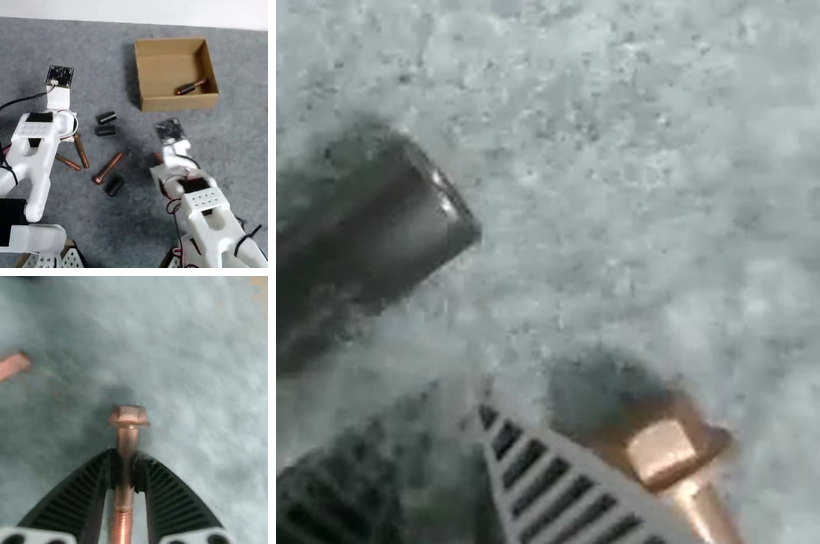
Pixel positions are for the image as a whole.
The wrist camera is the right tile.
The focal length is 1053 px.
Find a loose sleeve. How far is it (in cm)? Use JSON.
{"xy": [350, 254], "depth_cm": 13.9}
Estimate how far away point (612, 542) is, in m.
0.100
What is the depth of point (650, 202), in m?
0.150
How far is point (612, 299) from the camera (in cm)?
15.0
